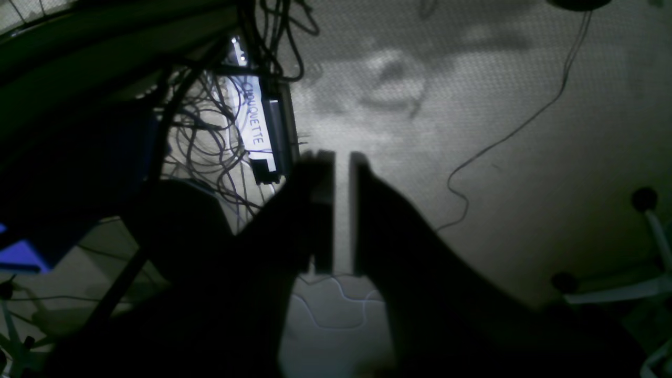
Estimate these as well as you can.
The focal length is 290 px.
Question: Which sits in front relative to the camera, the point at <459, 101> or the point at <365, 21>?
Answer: The point at <365, 21>

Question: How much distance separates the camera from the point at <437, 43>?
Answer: Around 20 in

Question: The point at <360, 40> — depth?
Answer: Around 20 in

